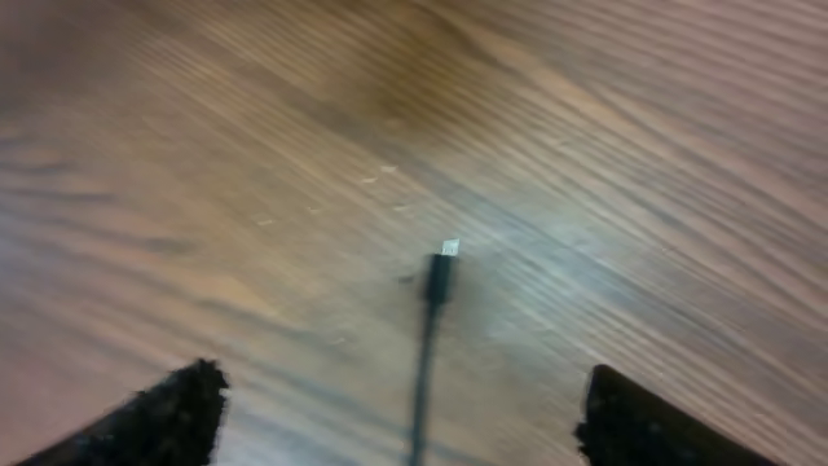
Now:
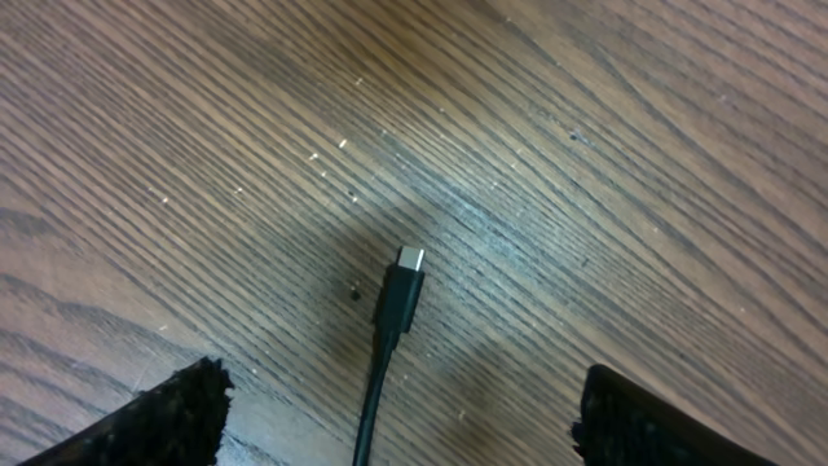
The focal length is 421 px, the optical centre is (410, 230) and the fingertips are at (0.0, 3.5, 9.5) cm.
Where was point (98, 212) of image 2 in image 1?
[218, 237]
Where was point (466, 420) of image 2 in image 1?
[501, 371]
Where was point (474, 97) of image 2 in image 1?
[481, 124]
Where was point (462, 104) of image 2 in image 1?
[473, 130]
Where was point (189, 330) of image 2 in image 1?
[286, 315]
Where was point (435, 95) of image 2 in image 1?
[452, 126]
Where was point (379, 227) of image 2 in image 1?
[419, 227]
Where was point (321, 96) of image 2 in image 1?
[368, 137]
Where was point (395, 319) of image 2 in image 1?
[438, 296]
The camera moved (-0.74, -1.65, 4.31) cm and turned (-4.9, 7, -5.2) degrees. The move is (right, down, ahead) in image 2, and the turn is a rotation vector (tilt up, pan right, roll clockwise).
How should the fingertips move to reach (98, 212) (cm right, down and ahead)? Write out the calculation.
Same point in image 1: (218, 237)
Lens distortion: small
With the camera's turn undone = (218, 237) rotated by (4.9, -7, 5.2) degrees = (153, 179)
Parallax in x = 153 − 98 = 55 px
Pixels from centre = 153 − 410 = -257 px
Depth = (focal length × move right − pixels from centre × move ahead) ÷ parallax = (421 × (-0.74) − (-257) × 4.31) ÷ 55 = (-311.54 − (-1107.67)) ÷ 55 = 796.13 ÷ 55 = 14.5 cm
Right of the camera ≈ -10.9 cm
Down from the camera ≈ -0.6 cm
From the fingertips = (right, down, depth) − fingertips = (-10.9, -0.6, 14.5) − (0.0, 3.5, 9.5) = (-10.9, -4.1, 5.0) cm
Between the fingers? no
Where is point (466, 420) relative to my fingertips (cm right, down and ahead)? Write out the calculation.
Same point in image 1: (501, 371)
Lens distortion: small
With the camera's turn undone = (501, 371) rotated by (4.9, -7, 5.2) degrees = (436, 335)
Parallax in y = 335 − 420 = -85 px
Pixels from centre = 335 − 230 = 105 px
Depth = (focal length × move down − pixels from centre × move ahead) ÷ parallax = (421 × (-1.65) − 105 × 4.31) ÷ (-85) = (-694.65 − 452.55) ÷ (-85) = -1147.2 ÷ (-85) = 13.5 cm
Right of the camera = (x − centre x) × depth ÷ focal length = (466 − 410) × 13.5 ÷ 421 = 1.8 cm
Down from the camera = (y − centre y) × depth ÷ focal length = (420 − 230) × 13.5 ÷ 421 = 6.1 cm
From the fingertips = (right, down, depth) − fingertips = (1.8, 6.1, 13.5) − (0.0, 3.5, 9.5) = (1.8, 2.6, 4.0) cm
Between the fingers? no
